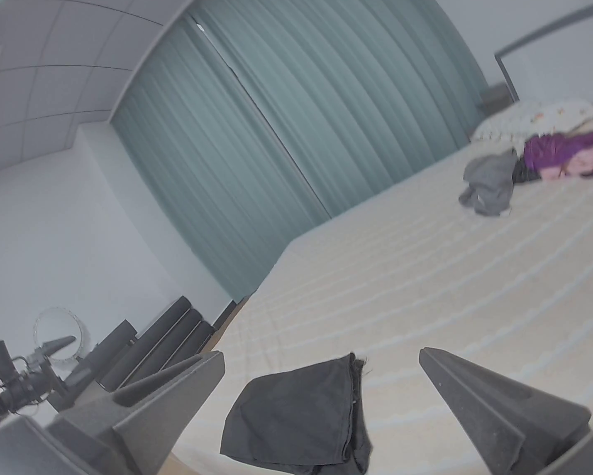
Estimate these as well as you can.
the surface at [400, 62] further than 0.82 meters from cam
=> Yes.
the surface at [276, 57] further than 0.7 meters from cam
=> Yes.
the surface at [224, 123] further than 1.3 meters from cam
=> Yes.
